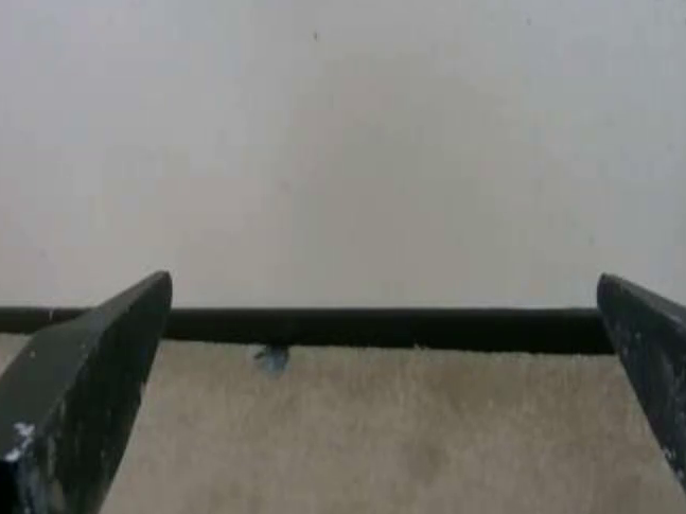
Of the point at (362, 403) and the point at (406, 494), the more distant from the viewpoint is the point at (362, 403).
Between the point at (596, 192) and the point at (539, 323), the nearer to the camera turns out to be the point at (596, 192).
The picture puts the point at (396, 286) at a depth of 72.9 cm.
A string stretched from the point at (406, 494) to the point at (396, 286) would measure 21.8 cm.
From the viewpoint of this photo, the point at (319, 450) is 68.3 cm away.
